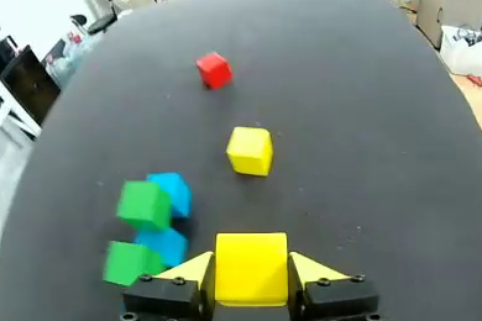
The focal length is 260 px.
Query: Quick check: width of the red cube @ 215,68?
a. 0.079 m b. 0.037 m
Result: b. 0.037 m
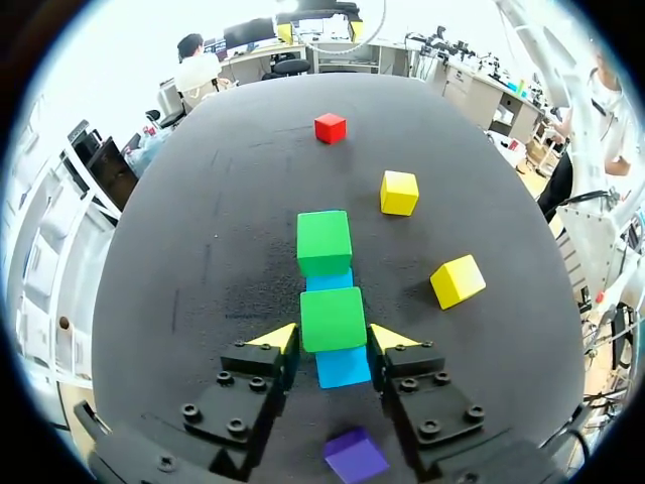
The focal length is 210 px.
Query: Quick check: width of the green cube @ 333,318?
a. 0.029 m b. 0.019 m
Result: a. 0.029 m
